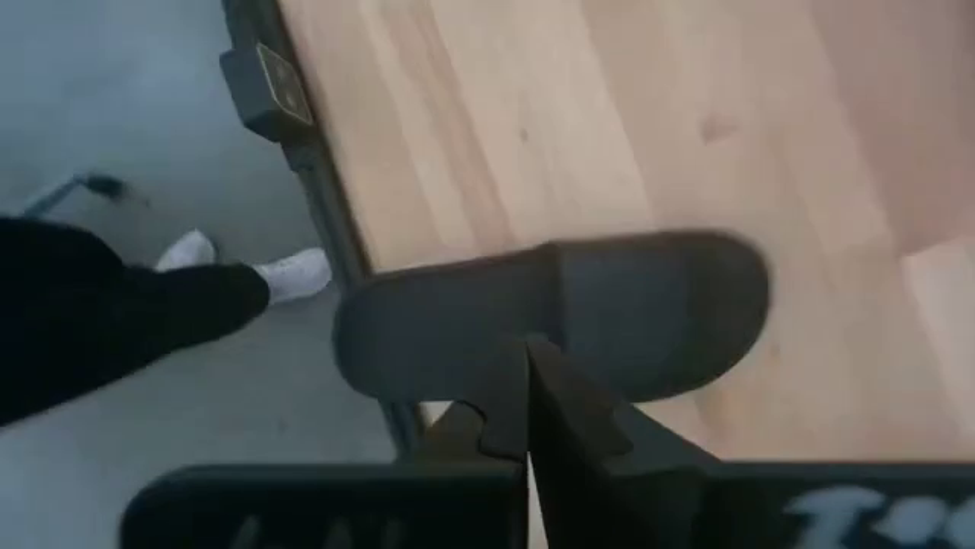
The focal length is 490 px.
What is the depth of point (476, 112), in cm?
34.0
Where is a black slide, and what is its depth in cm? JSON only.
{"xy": [648, 302], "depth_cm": 27.3}
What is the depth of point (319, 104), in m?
0.348
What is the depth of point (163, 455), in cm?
121.7
